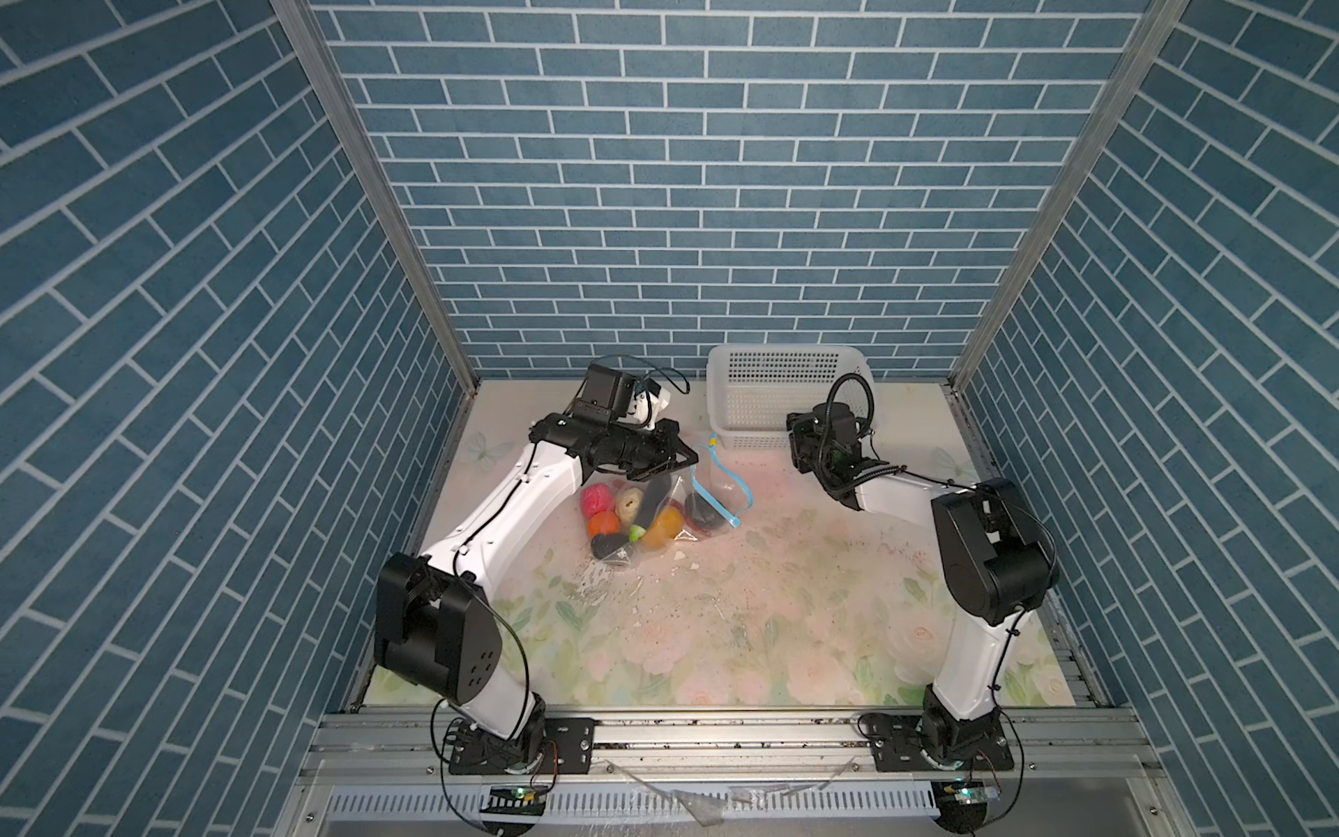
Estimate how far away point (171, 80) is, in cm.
54.7
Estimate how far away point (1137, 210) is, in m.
0.78
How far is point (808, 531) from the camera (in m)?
0.99
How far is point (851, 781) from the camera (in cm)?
72.9
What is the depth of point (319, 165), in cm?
77.3
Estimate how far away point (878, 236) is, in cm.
98.3
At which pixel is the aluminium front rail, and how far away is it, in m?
(344, 747), 0.761 m
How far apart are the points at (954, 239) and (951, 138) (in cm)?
19.2
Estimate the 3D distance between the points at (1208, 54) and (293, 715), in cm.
152.5
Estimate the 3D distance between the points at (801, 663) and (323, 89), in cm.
115.0
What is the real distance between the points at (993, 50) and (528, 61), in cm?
68.6
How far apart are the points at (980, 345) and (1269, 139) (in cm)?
60.5
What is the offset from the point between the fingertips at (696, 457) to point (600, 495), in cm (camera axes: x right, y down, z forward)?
-17.9, 7.9, 15.0
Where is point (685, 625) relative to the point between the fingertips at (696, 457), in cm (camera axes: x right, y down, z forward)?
-1.9, 28.7, 6.3
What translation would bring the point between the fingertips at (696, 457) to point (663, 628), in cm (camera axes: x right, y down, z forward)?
-5.5, 29.0, 5.7
